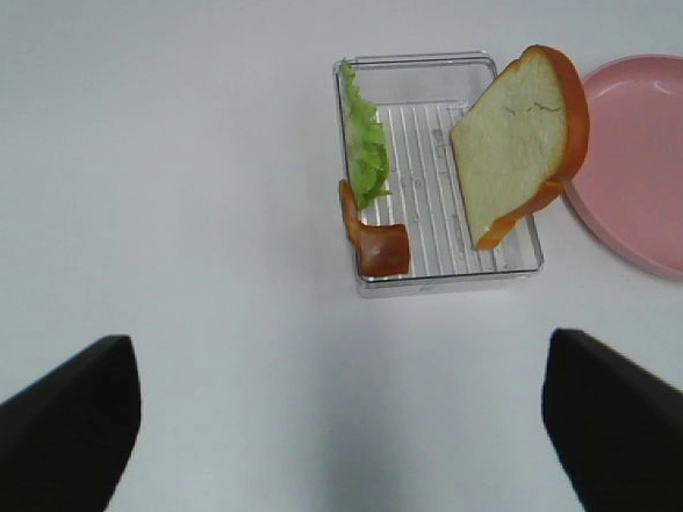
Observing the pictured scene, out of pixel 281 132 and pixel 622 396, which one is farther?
pixel 281 132

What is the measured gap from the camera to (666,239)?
460 mm

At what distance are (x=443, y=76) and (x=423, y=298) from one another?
18.9 centimetres

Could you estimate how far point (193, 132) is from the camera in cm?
47.1

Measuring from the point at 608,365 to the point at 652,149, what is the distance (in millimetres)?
460

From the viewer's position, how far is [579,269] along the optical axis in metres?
0.451

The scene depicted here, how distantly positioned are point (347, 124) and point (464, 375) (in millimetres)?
199

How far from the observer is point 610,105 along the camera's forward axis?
502 millimetres

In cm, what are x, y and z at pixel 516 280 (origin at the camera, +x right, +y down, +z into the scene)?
(13.4, 1.9, 44.4)

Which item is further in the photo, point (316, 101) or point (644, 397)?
point (316, 101)

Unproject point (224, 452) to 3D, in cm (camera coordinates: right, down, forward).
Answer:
(-7.7, 12.8, 38.7)

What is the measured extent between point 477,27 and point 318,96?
0.564 ft

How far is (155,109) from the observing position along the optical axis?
476 millimetres

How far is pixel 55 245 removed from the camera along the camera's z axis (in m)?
0.428

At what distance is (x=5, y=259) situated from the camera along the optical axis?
42.2 centimetres

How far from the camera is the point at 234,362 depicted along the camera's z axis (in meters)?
0.407

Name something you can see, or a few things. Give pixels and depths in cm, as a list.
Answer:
- white table (181, 201): 44.8 cm
- plate (656, 166): 48.5 cm
- lettuce (366, 148): 39.9 cm
